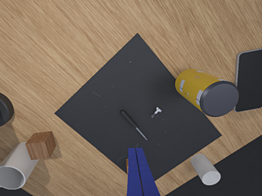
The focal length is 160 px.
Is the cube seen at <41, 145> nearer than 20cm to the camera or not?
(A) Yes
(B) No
(B)

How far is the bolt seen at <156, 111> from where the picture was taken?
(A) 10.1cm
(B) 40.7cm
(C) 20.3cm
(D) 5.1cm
(B)

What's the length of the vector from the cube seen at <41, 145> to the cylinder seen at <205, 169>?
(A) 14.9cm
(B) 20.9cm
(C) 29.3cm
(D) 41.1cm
(D)

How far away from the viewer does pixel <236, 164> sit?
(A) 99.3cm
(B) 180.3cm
(B)

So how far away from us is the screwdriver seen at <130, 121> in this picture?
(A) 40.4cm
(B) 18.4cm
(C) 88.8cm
(A)

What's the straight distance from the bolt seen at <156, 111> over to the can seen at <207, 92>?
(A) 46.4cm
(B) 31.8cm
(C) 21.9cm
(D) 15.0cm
(D)

